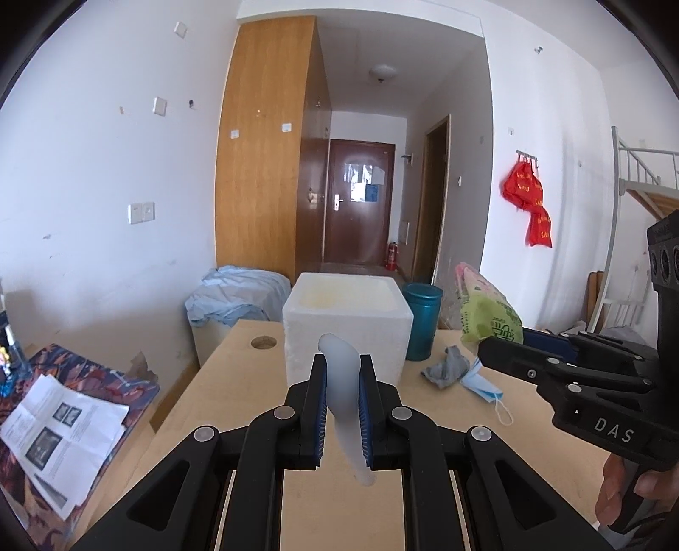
Check if the surface at (460, 189) is closer to camera than the surface at (430, 306).
Answer:
no
is the surface at (529, 350) further away than 71 mm from cam
Answer:
yes
How distant is the surface at (460, 189) from the surface at (430, 306)?
Answer:
about 1871 mm
Give the depth of the surface at (394, 172) relative to the camera.
Answer:
about 3773 mm
